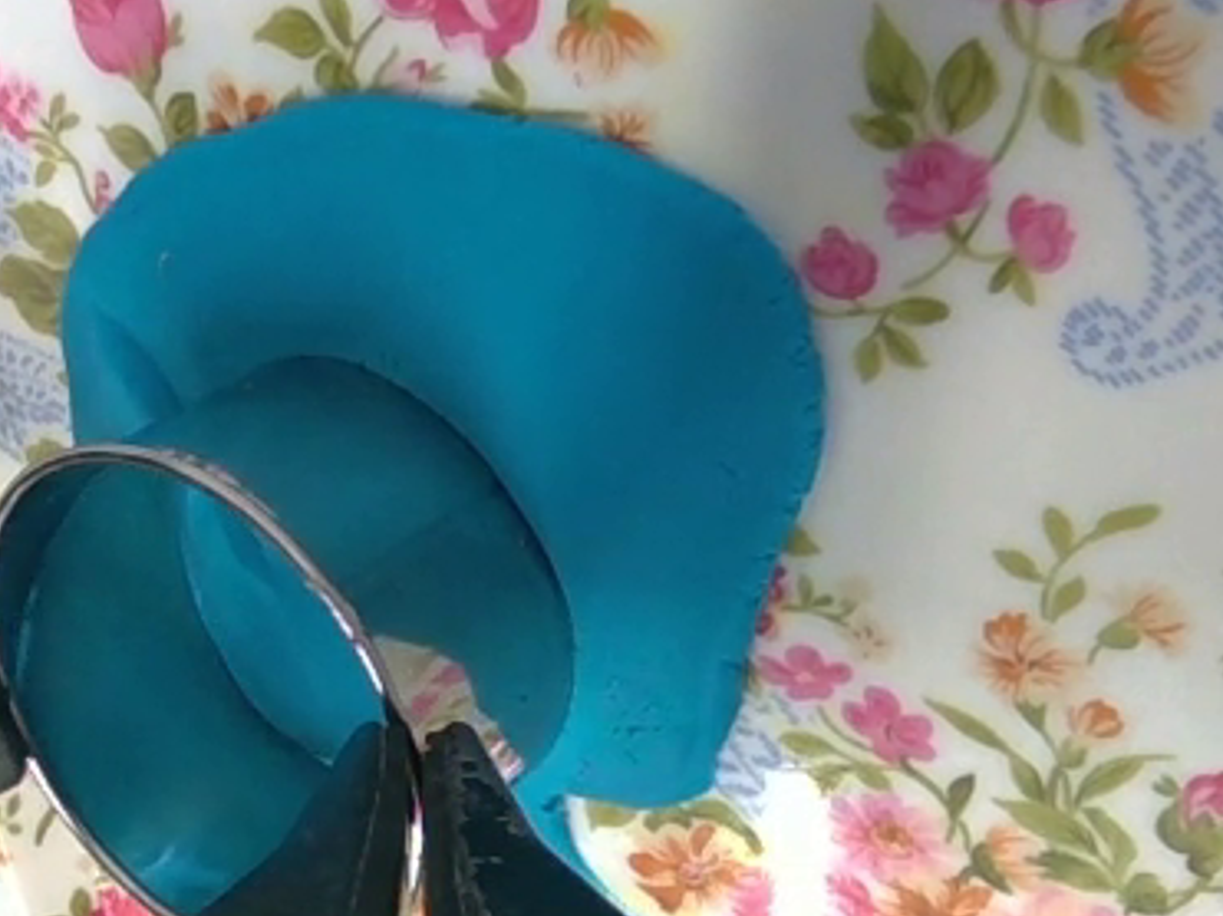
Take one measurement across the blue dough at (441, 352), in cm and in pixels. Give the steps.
True span ~ 8.7 cm
Edges: (195, 142), (752, 616)
Span in the image = sqrt((752 - 195)**2 + (616 - 142)**2) = 731 px
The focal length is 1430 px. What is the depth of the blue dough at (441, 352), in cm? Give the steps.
Distance = focal length * true span / span in the image = 1430 * 8.7 / 731 = 17.0 cm
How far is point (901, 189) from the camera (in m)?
0.131
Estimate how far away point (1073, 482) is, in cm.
13.5
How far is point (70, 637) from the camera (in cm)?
18.3
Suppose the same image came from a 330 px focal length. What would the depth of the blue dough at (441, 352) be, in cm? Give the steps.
Distance = focal length * true span / span in the image = 330 * 8.7 / 731 = 3.9 cm
